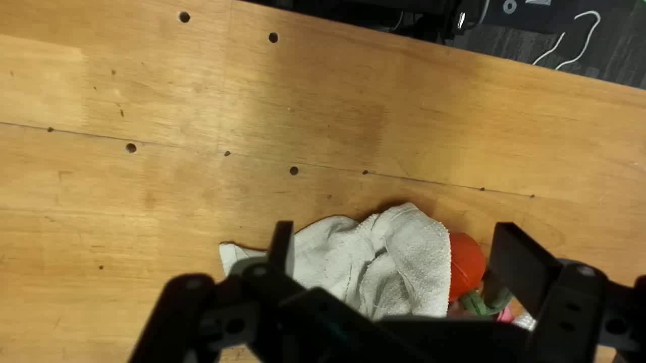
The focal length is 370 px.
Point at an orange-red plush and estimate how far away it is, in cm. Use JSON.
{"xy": [467, 257], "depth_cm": 38.0}
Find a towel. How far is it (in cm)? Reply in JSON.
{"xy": [377, 260], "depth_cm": 41.5}
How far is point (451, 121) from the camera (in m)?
0.403
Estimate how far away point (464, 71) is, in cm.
38.8
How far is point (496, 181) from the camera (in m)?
0.434
